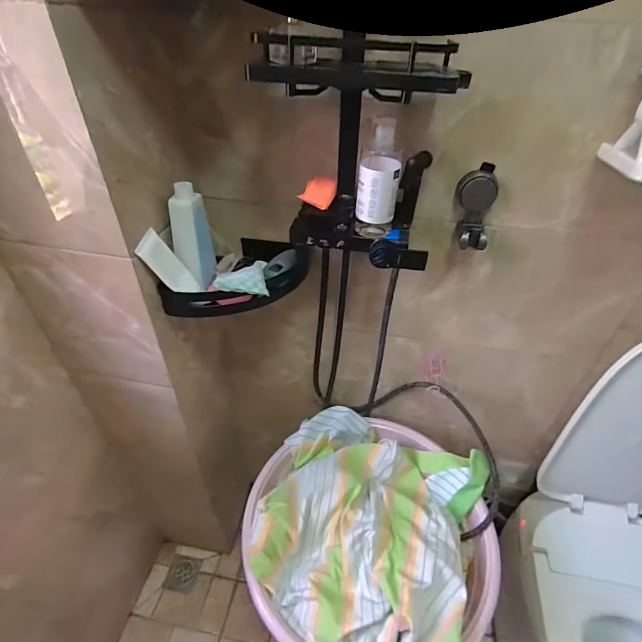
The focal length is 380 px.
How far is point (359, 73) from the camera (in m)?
0.47
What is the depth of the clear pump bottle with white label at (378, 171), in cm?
61.3
